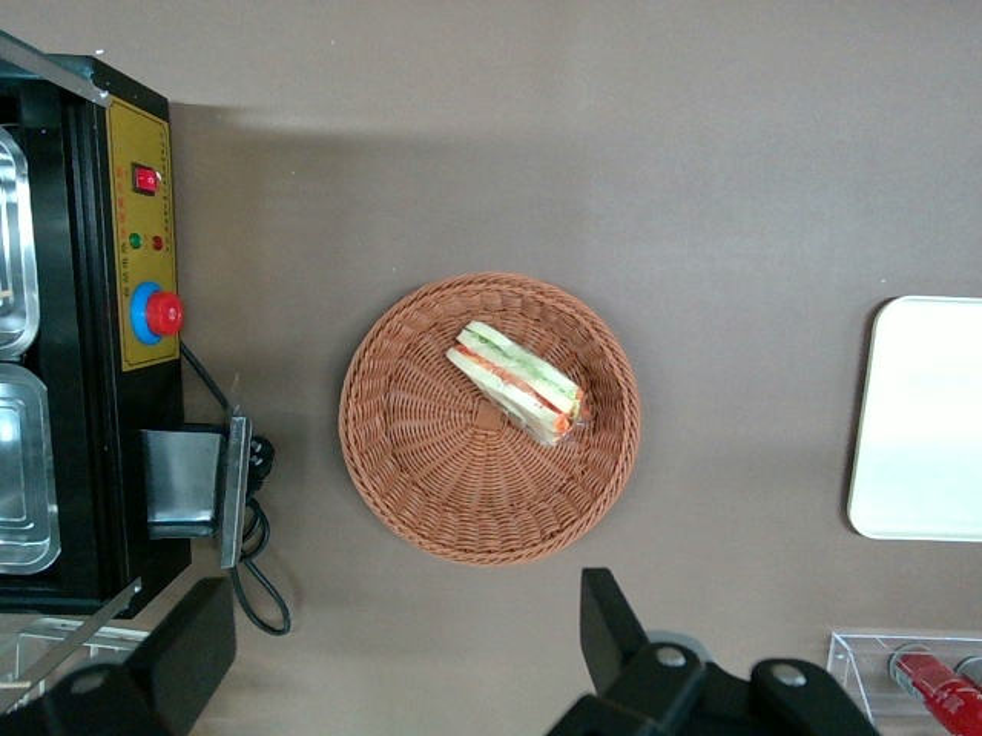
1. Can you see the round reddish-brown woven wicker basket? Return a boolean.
true
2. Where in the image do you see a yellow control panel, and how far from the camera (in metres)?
(135, 230), 0.52 m
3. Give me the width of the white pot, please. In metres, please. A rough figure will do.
white pot not visible
